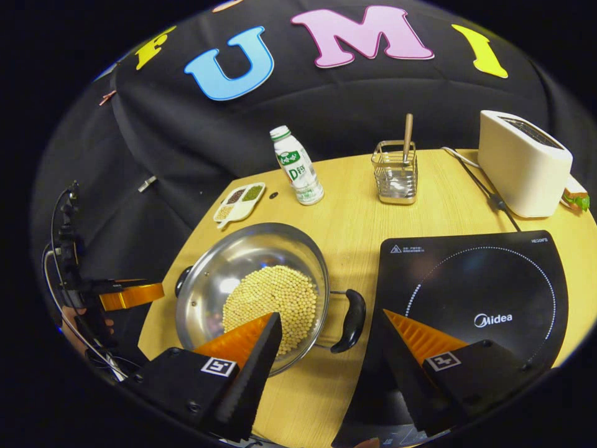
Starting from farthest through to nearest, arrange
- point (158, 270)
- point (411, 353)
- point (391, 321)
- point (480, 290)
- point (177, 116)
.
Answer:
point (158, 270) → point (177, 116) → point (480, 290) → point (391, 321) → point (411, 353)

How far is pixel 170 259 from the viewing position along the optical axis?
3.097 feet

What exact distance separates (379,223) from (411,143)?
19.2cm

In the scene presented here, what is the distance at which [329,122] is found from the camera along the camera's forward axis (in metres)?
0.579

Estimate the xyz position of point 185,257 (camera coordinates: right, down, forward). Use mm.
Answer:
(-343, 111, 526)

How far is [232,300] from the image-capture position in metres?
0.313

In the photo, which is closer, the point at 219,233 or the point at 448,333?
the point at 448,333

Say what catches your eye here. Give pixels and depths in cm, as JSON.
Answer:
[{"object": "cooktop", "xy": [472, 292], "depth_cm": 13.8}, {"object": "table", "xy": [348, 230], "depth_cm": 35.4}]

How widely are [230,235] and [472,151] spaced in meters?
0.641

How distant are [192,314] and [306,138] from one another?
661 millimetres

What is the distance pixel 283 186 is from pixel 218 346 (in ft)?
1.741

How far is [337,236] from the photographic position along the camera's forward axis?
35.6 cm

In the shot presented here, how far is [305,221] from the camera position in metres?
0.425

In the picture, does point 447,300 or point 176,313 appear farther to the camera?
point 176,313

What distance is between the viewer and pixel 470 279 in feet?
0.493

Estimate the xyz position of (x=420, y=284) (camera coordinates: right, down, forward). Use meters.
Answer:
(0.132, 0.076, 0.182)

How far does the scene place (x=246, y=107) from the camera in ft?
1.865

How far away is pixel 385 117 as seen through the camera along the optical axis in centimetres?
51.2
